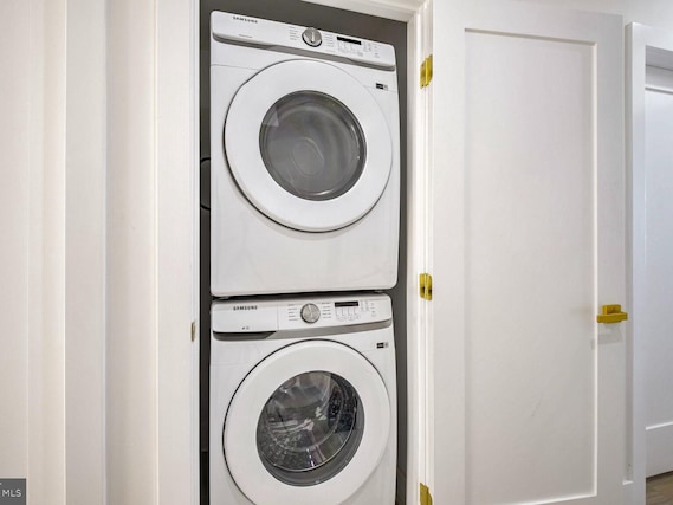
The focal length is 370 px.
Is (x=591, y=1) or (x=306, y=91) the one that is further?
(x=591, y=1)

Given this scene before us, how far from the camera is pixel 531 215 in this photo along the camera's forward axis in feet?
4.47

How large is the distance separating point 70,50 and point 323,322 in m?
1.05

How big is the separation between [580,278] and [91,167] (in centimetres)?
164

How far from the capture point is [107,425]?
983 mm

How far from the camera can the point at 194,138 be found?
106cm

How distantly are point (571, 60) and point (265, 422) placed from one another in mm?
1682

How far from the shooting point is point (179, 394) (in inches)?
40.2

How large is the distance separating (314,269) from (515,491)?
1079 mm

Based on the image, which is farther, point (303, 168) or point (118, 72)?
point (303, 168)

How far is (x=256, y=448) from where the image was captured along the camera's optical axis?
1.18 meters

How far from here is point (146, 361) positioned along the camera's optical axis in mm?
1019

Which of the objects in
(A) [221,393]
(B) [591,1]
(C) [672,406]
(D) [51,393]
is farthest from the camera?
(C) [672,406]

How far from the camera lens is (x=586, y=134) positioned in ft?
4.64

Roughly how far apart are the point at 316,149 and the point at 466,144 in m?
0.52

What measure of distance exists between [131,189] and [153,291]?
0.29 meters

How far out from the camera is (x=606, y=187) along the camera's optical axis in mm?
1425

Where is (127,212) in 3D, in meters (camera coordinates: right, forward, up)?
(-0.58, 1.00, 0.11)

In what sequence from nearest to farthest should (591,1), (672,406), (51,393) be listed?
(51,393), (591,1), (672,406)

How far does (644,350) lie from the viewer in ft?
5.32

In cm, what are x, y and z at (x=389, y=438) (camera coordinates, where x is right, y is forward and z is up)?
(19, 135, -67)

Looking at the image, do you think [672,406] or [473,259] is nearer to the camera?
[473,259]

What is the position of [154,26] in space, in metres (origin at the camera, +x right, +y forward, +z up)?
(-0.50, 1.01, 0.62)
